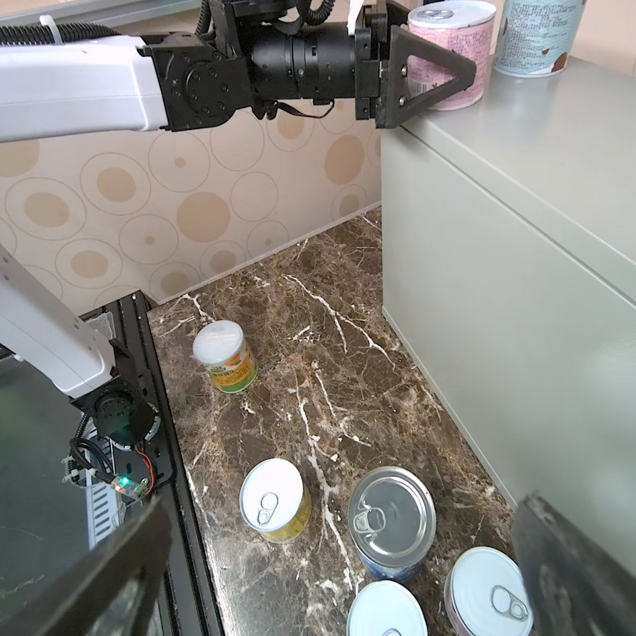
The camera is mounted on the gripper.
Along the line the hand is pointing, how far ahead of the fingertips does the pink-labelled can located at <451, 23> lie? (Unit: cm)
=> 29.7
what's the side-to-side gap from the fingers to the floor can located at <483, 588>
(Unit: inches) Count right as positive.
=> 5.4
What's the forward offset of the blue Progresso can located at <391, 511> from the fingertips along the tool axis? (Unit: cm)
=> 16.9
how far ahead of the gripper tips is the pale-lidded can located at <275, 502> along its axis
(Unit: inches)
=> 8.5
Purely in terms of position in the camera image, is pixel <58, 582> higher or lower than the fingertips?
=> lower
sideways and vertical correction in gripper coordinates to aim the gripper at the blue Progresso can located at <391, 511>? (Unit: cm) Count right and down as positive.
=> [5.0, 23.4]
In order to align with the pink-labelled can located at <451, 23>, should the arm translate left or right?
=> right
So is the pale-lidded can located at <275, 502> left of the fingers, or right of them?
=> left
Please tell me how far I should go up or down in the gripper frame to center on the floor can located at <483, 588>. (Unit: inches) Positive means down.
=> 11.4
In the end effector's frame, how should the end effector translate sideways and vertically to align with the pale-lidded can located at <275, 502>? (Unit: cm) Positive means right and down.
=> [-7.6, 28.1]
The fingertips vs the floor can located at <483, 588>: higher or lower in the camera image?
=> higher
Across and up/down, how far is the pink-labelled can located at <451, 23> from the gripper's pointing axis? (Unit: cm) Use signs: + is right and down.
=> [9.2, -15.5]
